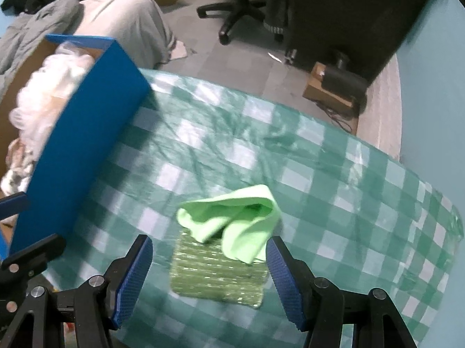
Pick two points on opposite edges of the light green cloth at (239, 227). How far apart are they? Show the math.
Actual size ≈ 9.0 cm
Opposite edges: (194, 238), (279, 218)
Size in pixels = √((279 - 194)² + (238 - 218)²) = 87 px
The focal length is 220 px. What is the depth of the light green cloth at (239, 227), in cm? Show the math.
Distance from the camera = focal length × actual size / size in pixels = 220 × 9.0 / 87 = 22.8 cm
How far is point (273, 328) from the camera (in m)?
0.206
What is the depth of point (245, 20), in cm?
106.3
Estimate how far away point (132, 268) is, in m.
0.086
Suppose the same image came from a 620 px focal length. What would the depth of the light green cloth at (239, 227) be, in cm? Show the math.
Distance from the camera = focal length × actual size / size in pixels = 620 × 9.0 / 87 = 64.1 cm
